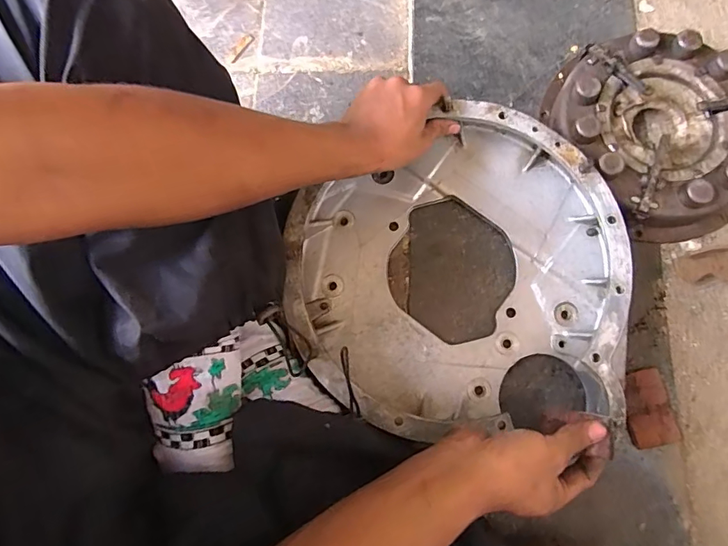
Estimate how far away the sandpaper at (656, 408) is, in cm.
49.3
